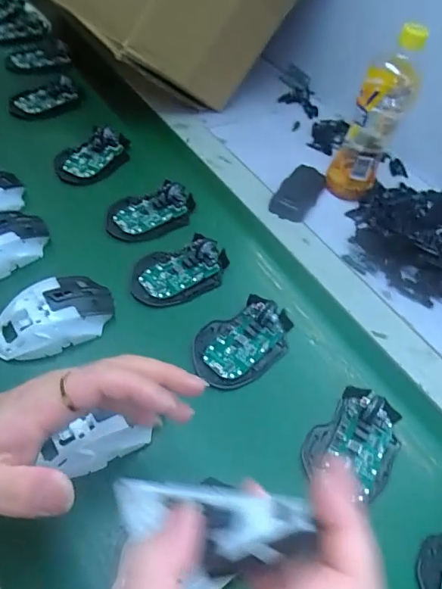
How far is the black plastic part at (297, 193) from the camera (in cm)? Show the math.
Opposite edges: (315, 168), (280, 218)
Real size ≈ 8.6 cm
Size in pixels = √((315 − 280)² + (218 − 168)²) = 61 px
Focal length ≈ 440 px
Distance from the camera = focal length × real size ÷ size in pixels = 440 × 8.6 ÷ 61 = 62.0 cm
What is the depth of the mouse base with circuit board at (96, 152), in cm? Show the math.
Opposite edges: (60, 180), (124, 135)
Real size ≈ 10.7 cm
Size in pixels = √((124 − 60)² + (180 − 135)²) = 78 px
Distance from the camera = focal length × real size ÷ size in pixels = 440 × 10.7 ÷ 78 = 60.4 cm
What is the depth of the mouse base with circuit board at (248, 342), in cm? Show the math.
Opposite edges: (196, 373), (286, 312)
Real size ≈ 11.2 cm
Size in pixels = √((286 − 196)² + (373 − 312)²) = 109 px
Distance from the camera = focal length × real size ÷ size in pixels = 440 × 11.2 ÷ 109 = 45.2 cm
